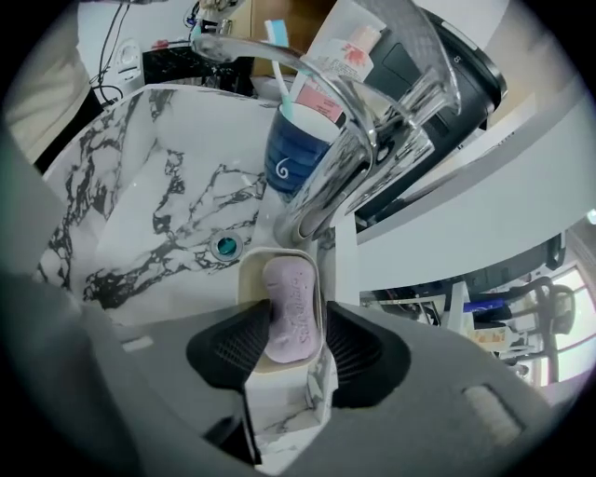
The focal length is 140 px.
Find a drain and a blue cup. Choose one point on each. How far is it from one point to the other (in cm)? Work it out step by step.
Drain: pixel (226, 246), depth ≈ 24.9 cm
Blue cup: pixel (299, 143), depth ≈ 11.4 cm
Gap across the image ≈ 17.2 cm
Depth gap = 24.9 − 11.4 = 13.5 cm
Straight-line distance = √(gap across the image² + depth gap²) = √(17.2² + 13.5²) = 21.9 cm
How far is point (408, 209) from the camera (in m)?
0.421
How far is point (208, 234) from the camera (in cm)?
24.0
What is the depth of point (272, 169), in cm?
14.9
